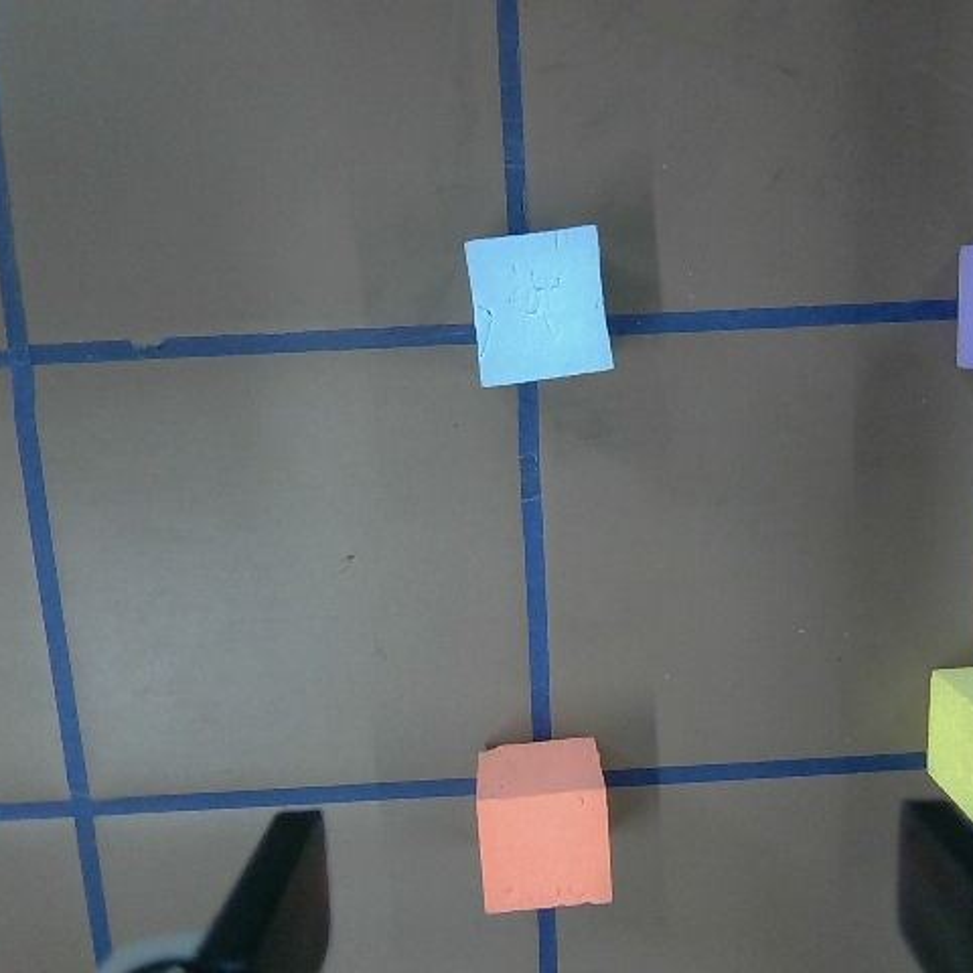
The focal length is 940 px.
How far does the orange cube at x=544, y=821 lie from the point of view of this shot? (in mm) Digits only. 444
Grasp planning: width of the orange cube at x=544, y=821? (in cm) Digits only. 6.2
